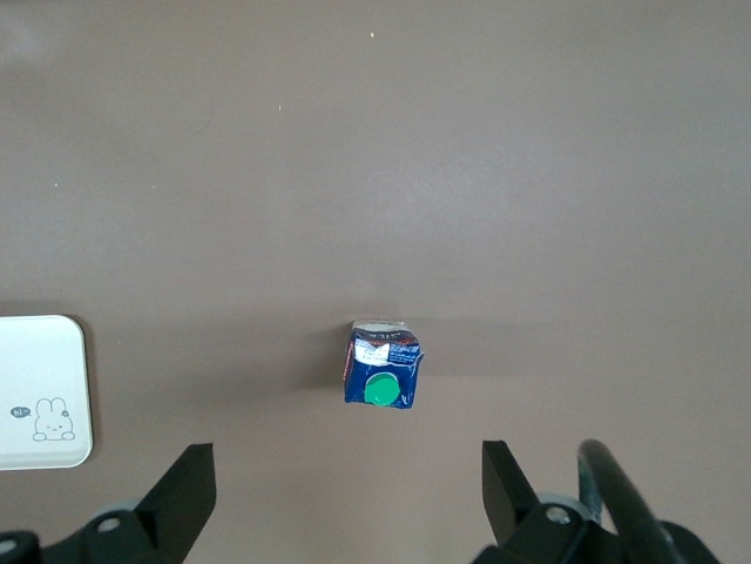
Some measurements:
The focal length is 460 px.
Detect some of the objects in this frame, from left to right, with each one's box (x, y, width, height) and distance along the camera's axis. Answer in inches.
white plastic tray: [0, 315, 93, 155], 25.3 in
blue carton: [344, 320, 80, 89], 17.2 in

